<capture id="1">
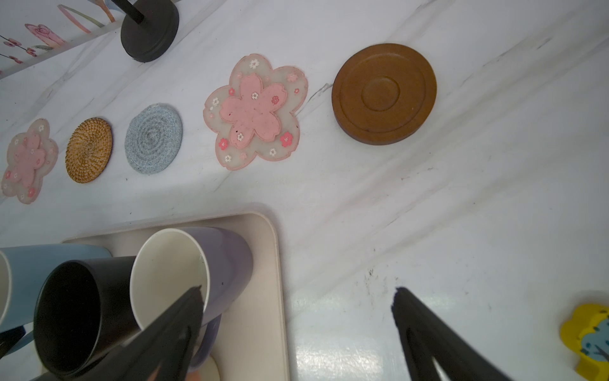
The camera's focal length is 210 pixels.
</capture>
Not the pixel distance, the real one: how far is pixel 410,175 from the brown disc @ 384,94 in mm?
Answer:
roughly 89 mm
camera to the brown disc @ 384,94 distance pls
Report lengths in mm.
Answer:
240 mm, roughly.
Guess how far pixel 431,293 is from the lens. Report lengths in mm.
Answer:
It's roughly 204 mm from the lens.
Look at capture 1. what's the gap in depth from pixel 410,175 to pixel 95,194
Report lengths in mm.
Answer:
Pixel 95,194 is 126 mm farther back.
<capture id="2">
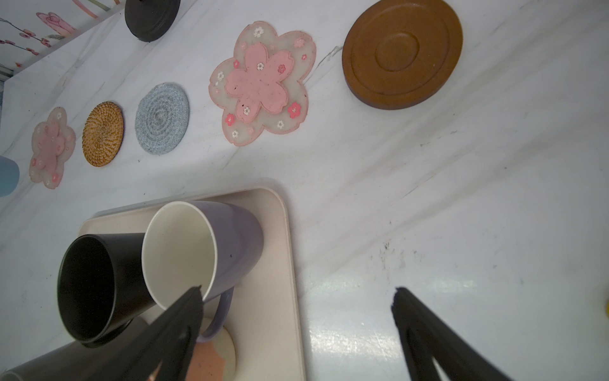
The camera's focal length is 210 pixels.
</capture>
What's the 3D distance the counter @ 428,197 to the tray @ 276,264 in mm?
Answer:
Looks like 168 mm.
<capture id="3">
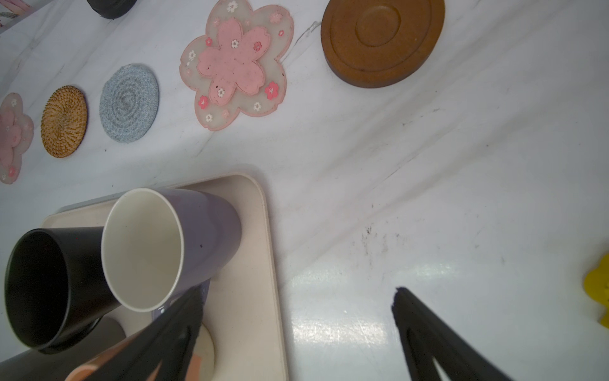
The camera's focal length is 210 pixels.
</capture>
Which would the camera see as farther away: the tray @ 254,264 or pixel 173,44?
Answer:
Pixel 173,44, I'd say.
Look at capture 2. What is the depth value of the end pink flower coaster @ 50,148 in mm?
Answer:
429 mm from the camera.
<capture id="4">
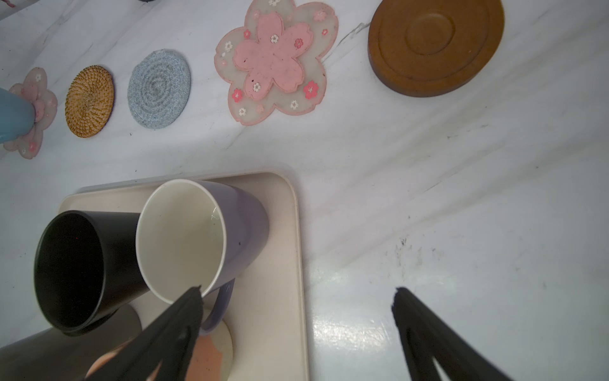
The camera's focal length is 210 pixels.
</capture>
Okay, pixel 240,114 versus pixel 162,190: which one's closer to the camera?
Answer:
Pixel 162,190 is nearer the lens.
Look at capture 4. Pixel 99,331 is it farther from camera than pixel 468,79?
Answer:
yes
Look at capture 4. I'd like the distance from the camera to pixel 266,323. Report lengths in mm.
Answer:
Looks like 225 mm.
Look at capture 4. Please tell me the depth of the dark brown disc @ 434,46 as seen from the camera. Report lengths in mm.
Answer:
Its depth is about 195 mm.
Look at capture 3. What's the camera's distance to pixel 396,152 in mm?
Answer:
Maybe 197 mm.
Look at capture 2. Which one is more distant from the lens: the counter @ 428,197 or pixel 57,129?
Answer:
I'd go with pixel 57,129.
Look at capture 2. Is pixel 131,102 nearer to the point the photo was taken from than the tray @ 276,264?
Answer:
no
